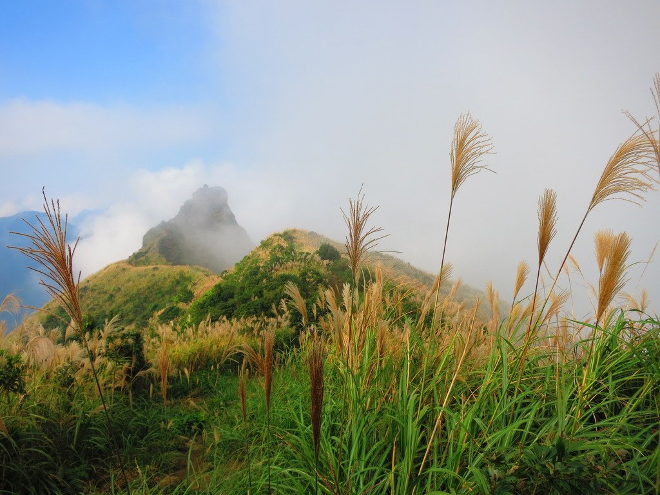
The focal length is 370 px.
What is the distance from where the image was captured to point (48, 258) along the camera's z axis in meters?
1.80

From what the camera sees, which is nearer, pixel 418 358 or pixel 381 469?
pixel 381 469

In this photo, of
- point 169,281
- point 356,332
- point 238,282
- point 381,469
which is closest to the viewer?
point 381,469

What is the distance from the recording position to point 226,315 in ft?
36.8

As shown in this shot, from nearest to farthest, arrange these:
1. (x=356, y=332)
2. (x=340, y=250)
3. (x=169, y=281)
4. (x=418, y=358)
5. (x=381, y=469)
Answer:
(x=381, y=469) < (x=356, y=332) < (x=418, y=358) < (x=340, y=250) < (x=169, y=281)

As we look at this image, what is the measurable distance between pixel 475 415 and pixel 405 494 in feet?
2.69

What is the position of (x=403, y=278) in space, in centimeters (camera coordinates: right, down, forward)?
(87, 36, 445)

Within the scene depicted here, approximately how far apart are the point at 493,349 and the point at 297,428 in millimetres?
1831

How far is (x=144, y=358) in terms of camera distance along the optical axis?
589cm

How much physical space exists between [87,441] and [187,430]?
104 cm

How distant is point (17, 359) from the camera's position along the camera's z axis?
405cm

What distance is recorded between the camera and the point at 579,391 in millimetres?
2404

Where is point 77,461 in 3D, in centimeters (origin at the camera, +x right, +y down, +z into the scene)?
(-251, 212, 372)

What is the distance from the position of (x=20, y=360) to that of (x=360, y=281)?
8.33m

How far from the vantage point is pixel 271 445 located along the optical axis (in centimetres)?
342

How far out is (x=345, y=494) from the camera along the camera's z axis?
2.26 meters

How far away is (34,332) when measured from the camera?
5.62m

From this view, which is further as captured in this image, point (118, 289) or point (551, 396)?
point (118, 289)

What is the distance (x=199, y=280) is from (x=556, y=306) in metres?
27.5

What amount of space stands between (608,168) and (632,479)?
180 cm

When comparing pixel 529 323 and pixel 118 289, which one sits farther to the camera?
pixel 118 289

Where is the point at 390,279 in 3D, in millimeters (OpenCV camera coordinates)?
(899, 476, 5586)

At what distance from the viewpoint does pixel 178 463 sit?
12.7 feet
